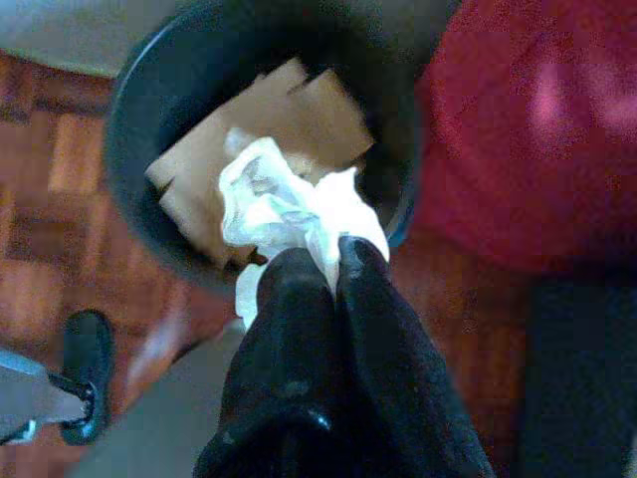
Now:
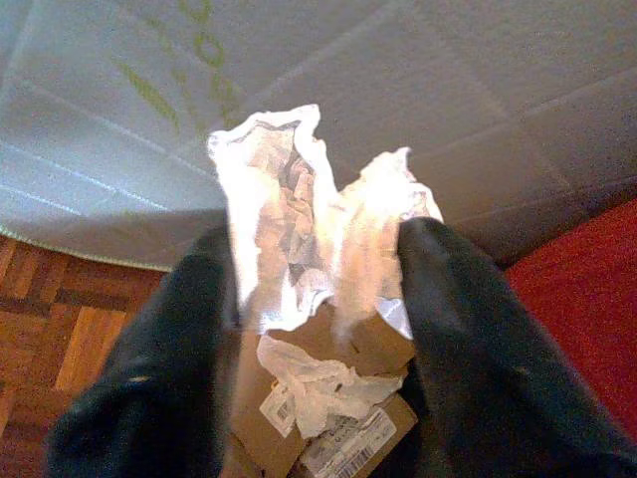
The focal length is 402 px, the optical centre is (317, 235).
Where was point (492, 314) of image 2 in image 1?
on the gripper
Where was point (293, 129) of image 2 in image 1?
moved
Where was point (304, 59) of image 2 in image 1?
out of view
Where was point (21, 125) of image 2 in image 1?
out of view
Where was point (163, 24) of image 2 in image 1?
out of view
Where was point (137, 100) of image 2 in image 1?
out of view
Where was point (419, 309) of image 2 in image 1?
on the gripper
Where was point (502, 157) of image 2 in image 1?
out of view
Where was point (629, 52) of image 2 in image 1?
out of view
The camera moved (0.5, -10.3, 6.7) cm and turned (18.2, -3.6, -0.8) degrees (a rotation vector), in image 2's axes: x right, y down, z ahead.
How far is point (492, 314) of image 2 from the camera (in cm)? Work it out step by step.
Match in image 1: it moves with the camera, so can't triangulate
Depth ≈ 6.3 cm
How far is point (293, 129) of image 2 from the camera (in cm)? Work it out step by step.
Match in image 1: it moved, so can't triangulate
Depth ≈ 9.4 cm
